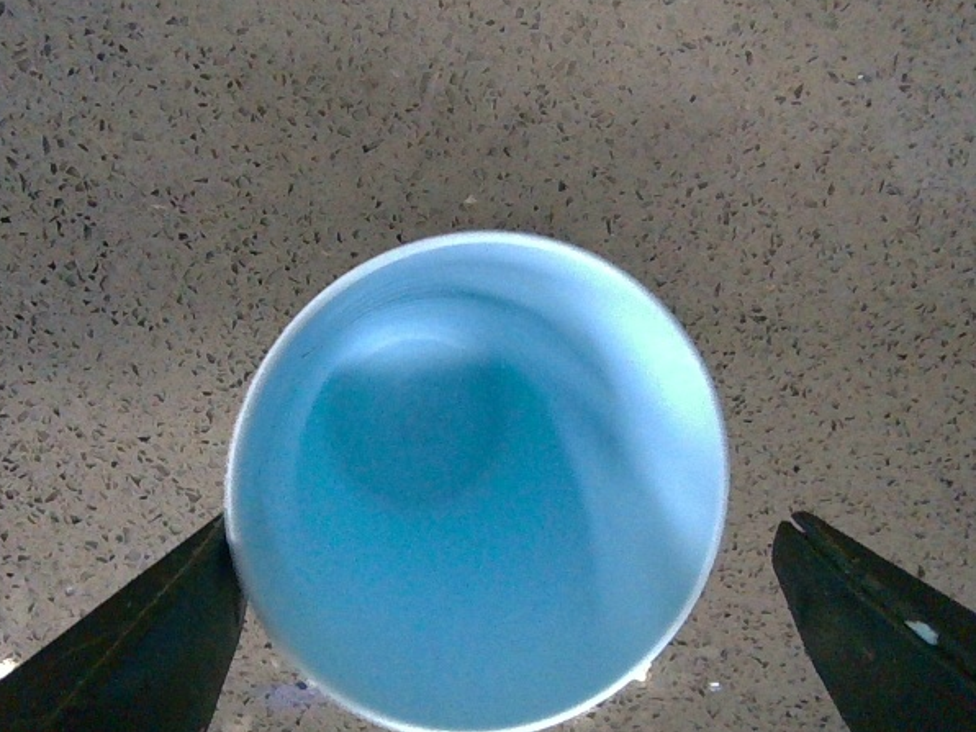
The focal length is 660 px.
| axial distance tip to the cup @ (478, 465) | 6 cm |
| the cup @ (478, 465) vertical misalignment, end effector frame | down: 3 cm |
